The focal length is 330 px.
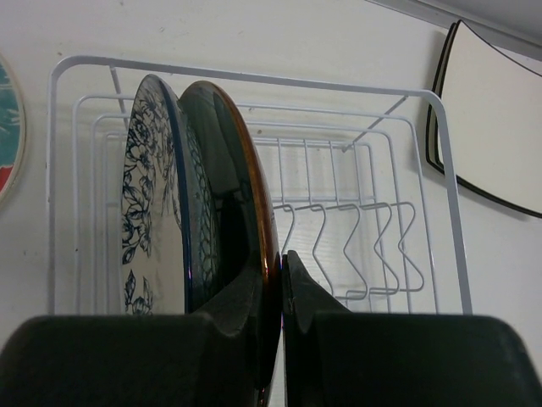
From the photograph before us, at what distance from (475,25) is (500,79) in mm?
116

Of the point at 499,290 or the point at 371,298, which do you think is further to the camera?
the point at 499,290

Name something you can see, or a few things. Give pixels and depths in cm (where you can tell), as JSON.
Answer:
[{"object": "rack", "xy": [254, 80]}, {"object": "dark plate", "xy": [224, 182]}, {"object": "square plate", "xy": [500, 127], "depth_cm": 45.4}, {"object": "floral plate", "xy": [148, 203]}]

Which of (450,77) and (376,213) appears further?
(450,77)

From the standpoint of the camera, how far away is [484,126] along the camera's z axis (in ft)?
1.458

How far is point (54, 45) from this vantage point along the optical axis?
30.2cm

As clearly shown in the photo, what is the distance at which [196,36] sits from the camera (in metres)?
0.348

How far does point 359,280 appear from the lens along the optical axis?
14.60 inches

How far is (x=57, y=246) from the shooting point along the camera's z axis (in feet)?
0.920

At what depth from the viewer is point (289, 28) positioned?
0.386 meters

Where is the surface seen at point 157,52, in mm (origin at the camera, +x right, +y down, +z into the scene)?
(-118, -154, 332)

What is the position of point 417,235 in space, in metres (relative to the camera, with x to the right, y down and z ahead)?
(0.173, 0.036, 0.405)

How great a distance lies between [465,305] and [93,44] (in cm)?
40.3

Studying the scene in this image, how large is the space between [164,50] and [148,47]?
0.61 inches

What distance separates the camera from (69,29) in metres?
0.308

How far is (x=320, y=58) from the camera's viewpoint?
1.295ft

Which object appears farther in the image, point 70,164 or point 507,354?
point 70,164

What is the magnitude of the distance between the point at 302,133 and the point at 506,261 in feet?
1.082
